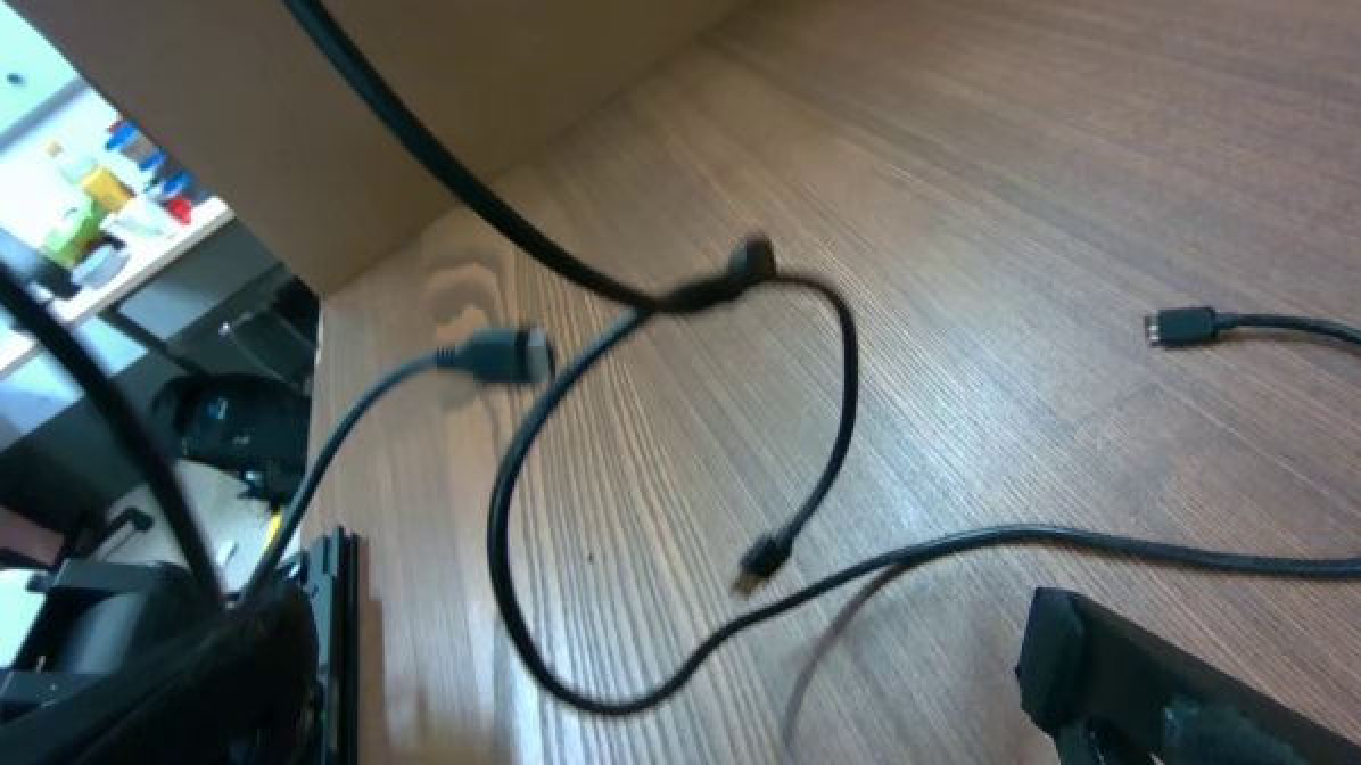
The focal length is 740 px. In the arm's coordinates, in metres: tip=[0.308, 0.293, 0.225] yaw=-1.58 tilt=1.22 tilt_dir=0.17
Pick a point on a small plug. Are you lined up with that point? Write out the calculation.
Small plug: pixel (765, 558)
Where the gripper would land if lowered vertically: below the picture
Gap right in the picture ~ -0.070 m
Gap up in the picture ~ 0.138 m
Picture right, in the arm's axes = (cos(yaw), sin(yaw)) = (cos(-1.58), sin(-1.58)) = (-0.009, -1.000)
Picture up, in the arm's axes = (-sin(yaw), cos(yaw)) = (1.000, -0.009)
Move = gap right * picture right + gap up * picture up = -0.070 * (-0.009, -1.000) + 0.138 * (1.000, -0.009) = (0.139, 0.069) m
New position = tip + move = (0.308, 0.293) + (0.139, 0.069) = (0.447, 0.362) m
Length of the move = sqrt(0.139**2 + 0.069**2) = 0.155 m
Lined up (within 0.02 m)? 0.155 >= 0.02, so no
